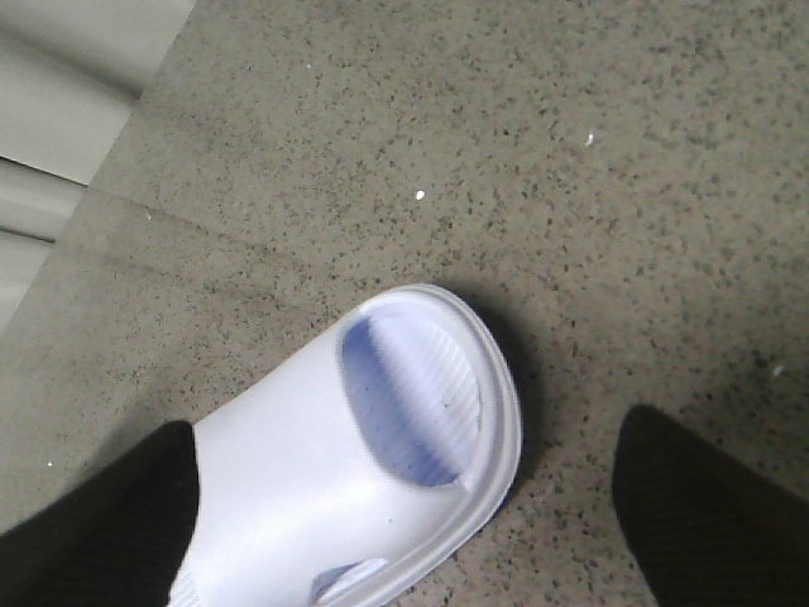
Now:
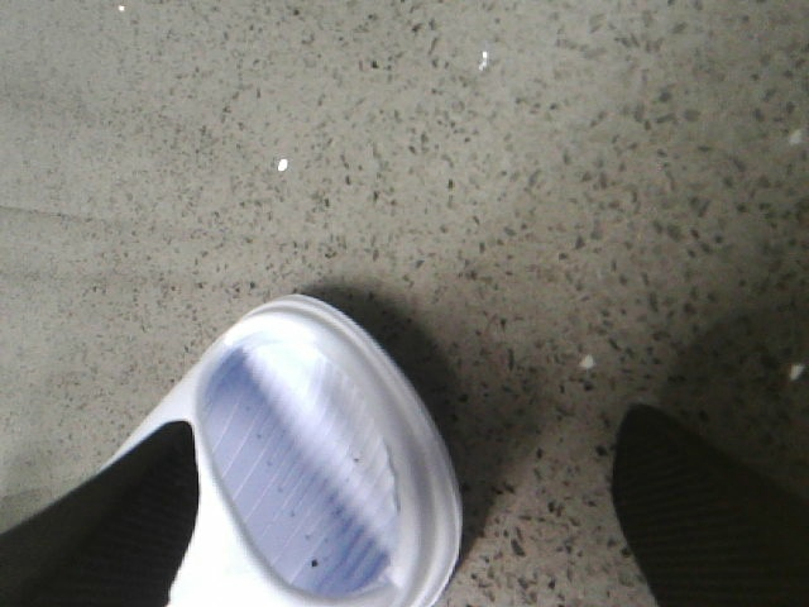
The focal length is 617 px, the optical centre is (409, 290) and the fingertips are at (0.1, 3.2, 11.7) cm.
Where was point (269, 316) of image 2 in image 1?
[400, 294]
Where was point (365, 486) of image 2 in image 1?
[450, 424]
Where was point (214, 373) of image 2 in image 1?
[349, 330]
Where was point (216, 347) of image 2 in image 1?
[354, 312]
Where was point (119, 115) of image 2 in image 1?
[290, 144]
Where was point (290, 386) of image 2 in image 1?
[402, 350]
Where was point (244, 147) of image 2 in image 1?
[391, 179]
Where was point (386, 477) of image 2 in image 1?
[471, 412]
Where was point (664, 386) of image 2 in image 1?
[685, 374]
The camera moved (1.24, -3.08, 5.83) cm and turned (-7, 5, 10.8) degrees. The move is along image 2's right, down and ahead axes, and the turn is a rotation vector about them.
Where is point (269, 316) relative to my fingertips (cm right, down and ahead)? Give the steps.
Match in image 1: (400, 294)
Lens distortion: small
With the camera's turn undone = (400, 294) rotated by (7, -5, -10.8) degrees = (340, 225)
Parallax in y = 225 - 316 = -91 px
Pixels from centre = 225 - 290 = -65 px
Depth = (focal length * move down - pixels from centre * move ahead) / parallax = (617 * (-3.08) - (-65) * 5.83) / (-91) = (-1900.36 - (-378.95)) / (-91) = -1521.41 / (-91) = 16.7 cm
Right of the camera = (x - centre x) * depth / focal length = (269 - 409) * 16.7 / 617 = -3.8 cm
Down from the camera = (y - centre y) * depth / focal length = (316 - 290) * 16.7 / 617 = 0.7 cm
Offset = (right, down, depth) - fingertips = (-3.8, 0.7, 16.7) - (0.1, 3.2, 11.7) = (-3.9, -2.5, 5.0) cm
Between the fingers? no
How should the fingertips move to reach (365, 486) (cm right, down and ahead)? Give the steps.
Match in image 1: (450, 424)
Lens distortion: small
With the camera's turn undone = (450, 424) rotated by (7, -5, -10.8) degrees = (413, 342)
Parallax in y = 342 - 486 = -144 px
Pixels from centre = 342 - 290 = 52 px
Depth = (focal length * move down - pixels from centre * move ahead) / parallax = (617 * (-3.08) - 52 * 5.83) / (-144) = (-1900.36 - 303.16) / (-144) = -2203.52 / (-144) = 15.3 cm
Right of the camera = (x - centre x) * depth / focal length = (365 - 409) * 15.3 / 617 = -1.1 cm
Down from the camera = (y - centre y) * depth / focal length = (486 - 290) * 15.3 / 617 = 4.9 cm
Offset = (right, down, depth) - fingertips = (-1.1, 4.9, 15.3) - (0.1, 3.2, 11.7) = (-1.2, 1.7, 3.6) cm
Between the fingers? no
